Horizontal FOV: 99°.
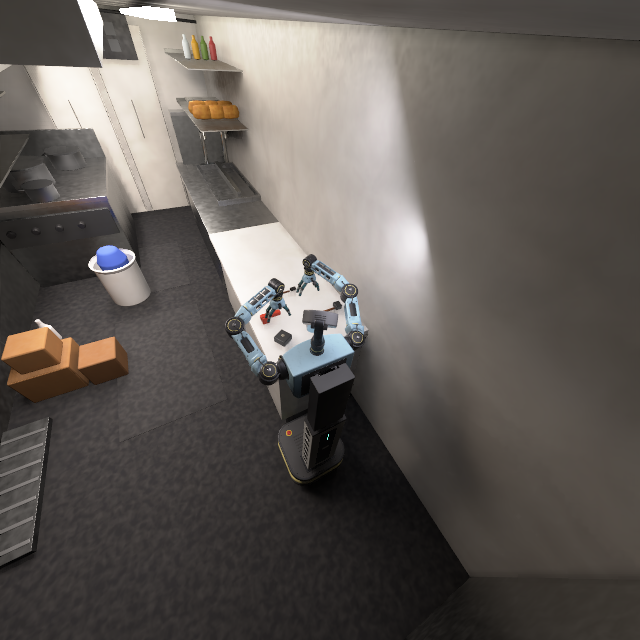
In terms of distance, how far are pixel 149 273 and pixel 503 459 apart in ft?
13.474

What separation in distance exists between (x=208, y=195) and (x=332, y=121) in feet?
7.313

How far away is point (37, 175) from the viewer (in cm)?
286.6

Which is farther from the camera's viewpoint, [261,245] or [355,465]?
[261,245]

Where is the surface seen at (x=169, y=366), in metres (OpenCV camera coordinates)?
(-1.485, 0.459, 2.662)

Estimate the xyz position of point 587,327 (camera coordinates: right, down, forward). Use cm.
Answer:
(81.3, 2.3, 82.0)

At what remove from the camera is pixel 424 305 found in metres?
1.396

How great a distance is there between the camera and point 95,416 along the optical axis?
229.4 centimetres

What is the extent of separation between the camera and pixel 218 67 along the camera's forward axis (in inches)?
103.16

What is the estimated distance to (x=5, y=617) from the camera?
151.3cm

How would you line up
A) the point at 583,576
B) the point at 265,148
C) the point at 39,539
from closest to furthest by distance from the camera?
the point at 583,576 < the point at 39,539 < the point at 265,148

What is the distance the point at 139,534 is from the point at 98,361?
1398mm

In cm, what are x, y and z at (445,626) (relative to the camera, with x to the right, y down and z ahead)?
(65.2, 159.2, 140.2)

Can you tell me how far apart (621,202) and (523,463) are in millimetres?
1035

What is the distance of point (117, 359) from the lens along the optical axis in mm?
2414

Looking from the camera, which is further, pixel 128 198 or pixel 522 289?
pixel 128 198

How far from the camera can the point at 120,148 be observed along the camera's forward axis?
4.007 meters

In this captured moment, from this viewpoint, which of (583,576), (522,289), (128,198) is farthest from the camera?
(128,198)

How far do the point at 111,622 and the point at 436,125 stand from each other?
9.839 feet

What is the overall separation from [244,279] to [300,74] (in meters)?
1.447

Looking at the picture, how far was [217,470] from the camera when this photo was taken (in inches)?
81.97

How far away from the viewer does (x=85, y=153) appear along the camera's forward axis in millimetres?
3632

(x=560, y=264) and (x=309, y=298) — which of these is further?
(x=309, y=298)
